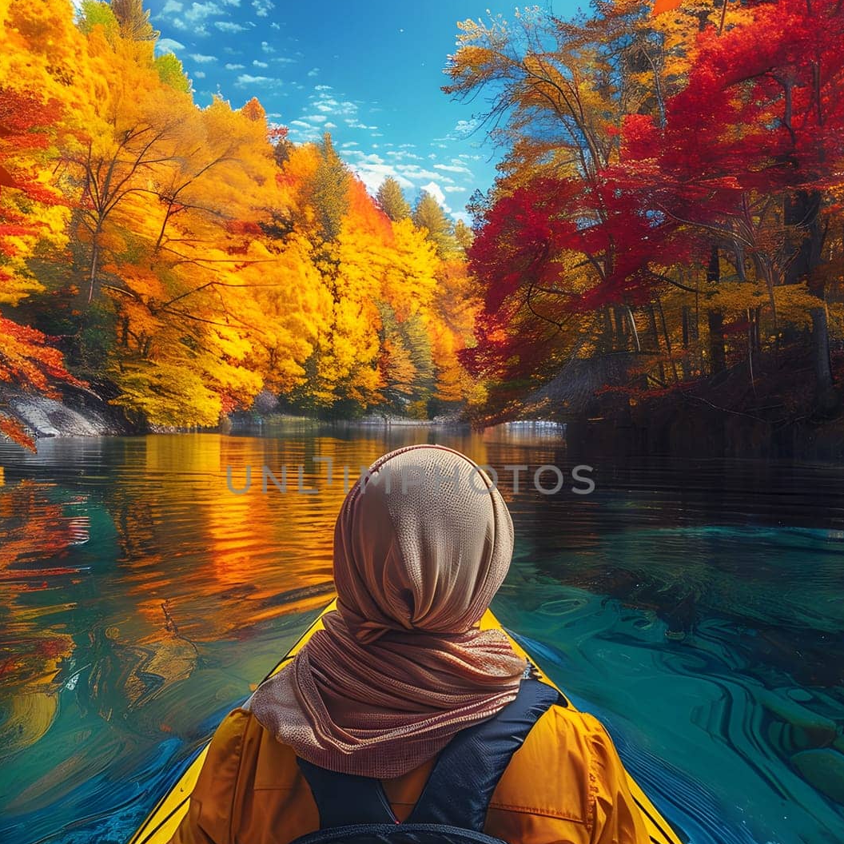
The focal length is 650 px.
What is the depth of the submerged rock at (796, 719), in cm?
211.9
